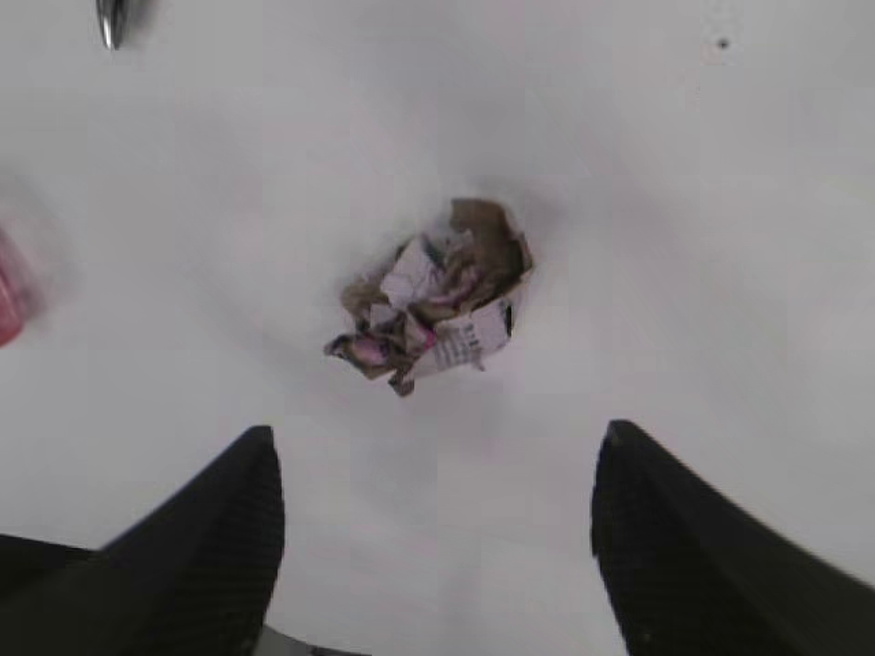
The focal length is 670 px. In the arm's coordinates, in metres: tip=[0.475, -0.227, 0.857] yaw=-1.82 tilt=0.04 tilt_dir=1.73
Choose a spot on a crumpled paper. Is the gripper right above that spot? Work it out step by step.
Crumpled paper: pixel (435, 305)
Where the gripper would land: (437, 334)
Gap right in the image ~ -0.001 m
Gap up in the image ~ 0.007 m
Image right, in the arm's axes = (cos(yaw), sin(yaw)) = (cos(-1.82), sin(-1.82)) = (-0.247, -0.969)
Image up, in the arm's axes = (-sin(yaw), cos(yaw)) = (0.969, -0.247)
Move = gap right * image right + gap up * image up = -0.001 * (-0.247, -0.969) + 0.007 * (0.969, -0.247) = (0.007, -0.001) m
Target = tip + move = (0.475, -0.227) + (0.007, -0.001) = (0.482, -0.228) m
Length of the move = sqrt(0.007**2 + (-0.001)**2) = 0.007 m
Lined up (within 0.02 m)? 0.007 < 0.02, so yes
